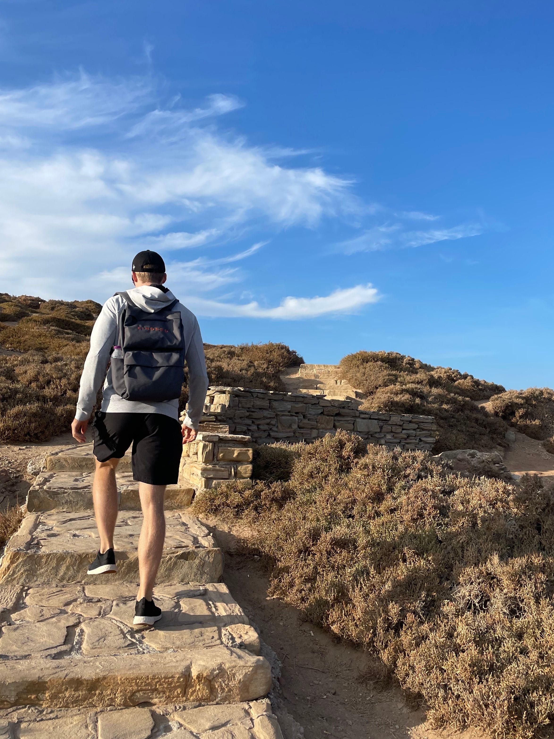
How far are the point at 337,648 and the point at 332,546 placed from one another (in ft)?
2.92

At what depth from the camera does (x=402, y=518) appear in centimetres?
515

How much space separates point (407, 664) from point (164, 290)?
8.91ft

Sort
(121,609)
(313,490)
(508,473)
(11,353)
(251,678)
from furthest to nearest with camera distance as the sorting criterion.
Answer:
(11,353), (508,473), (313,490), (121,609), (251,678)

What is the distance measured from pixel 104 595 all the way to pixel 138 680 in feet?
3.52

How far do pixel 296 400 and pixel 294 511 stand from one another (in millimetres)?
6463

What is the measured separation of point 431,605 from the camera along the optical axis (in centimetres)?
412

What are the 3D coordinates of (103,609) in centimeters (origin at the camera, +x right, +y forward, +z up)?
(-104, 366, -144)

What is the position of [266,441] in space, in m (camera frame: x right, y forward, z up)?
(-0.19, 11.77, -1.42)

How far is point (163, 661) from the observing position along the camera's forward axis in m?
3.02

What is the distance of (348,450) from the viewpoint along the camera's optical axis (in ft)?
21.7

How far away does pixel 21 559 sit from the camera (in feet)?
13.2

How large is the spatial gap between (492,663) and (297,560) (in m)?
1.79

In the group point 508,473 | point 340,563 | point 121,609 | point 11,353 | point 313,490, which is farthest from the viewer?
point 11,353

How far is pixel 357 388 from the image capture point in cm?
1849

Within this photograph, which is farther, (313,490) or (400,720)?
(313,490)

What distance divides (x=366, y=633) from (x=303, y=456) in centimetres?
291

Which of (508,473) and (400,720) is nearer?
(400,720)

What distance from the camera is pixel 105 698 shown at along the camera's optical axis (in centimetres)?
287

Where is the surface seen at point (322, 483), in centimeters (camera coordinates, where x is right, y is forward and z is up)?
(47, 613, -117)

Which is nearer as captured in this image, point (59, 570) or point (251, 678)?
point (251, 678)

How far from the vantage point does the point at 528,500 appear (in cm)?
538

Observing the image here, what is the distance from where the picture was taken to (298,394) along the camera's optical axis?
1282cm
